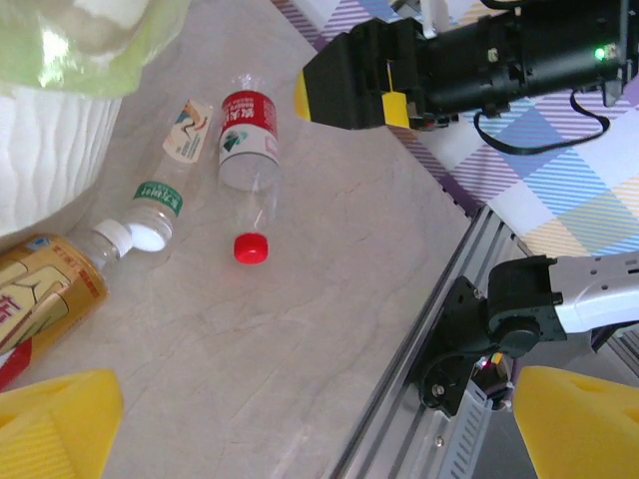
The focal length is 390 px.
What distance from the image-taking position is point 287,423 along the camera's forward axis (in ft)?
1.128

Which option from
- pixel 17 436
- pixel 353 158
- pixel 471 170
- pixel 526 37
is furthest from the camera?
pixel 471 170

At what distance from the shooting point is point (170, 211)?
1.079 ft

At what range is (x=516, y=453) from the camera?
1.532 feet

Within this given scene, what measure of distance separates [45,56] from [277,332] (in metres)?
0.297

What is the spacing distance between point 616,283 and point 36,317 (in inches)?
17.58

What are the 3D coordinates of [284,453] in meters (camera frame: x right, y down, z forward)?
(-0.025, 0.181, 0.330)

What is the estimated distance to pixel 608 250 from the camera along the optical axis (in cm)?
65.1

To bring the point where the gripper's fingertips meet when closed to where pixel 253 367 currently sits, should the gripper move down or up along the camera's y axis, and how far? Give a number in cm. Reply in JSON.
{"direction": "down", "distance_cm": 7.9}

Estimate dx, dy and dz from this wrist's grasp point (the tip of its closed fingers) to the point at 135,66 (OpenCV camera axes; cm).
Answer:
(-8.5, -11.7, 8.9)

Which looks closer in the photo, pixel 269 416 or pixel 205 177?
pixel 269 416

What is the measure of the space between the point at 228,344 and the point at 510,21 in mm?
318

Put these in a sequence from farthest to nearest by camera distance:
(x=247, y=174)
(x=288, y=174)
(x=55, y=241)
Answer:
(x=288, y=174) > (x=247, y=174) > (x=55, y=241)

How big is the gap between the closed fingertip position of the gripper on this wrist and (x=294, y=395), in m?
0.288

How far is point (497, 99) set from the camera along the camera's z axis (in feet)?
0.819

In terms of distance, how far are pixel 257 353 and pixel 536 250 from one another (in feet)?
1.933

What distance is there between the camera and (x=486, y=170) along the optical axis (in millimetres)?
688

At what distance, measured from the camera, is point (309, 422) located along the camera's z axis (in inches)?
13.94

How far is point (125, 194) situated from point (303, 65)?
14.99 inches

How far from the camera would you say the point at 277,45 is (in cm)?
60.7

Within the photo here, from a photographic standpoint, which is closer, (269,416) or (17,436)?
(17,436)

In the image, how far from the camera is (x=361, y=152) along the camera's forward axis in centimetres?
59.0

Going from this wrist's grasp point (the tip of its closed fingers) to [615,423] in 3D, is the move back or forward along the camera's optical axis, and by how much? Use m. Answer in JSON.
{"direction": "back", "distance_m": 0.029}

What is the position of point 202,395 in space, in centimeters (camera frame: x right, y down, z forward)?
(-9.1, 12.7, 31.8)

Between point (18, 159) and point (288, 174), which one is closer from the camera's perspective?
point (18, 159)

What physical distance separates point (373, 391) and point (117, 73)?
14.21 inches

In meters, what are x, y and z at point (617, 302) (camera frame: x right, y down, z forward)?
(0.268, 0.055, 0.342)
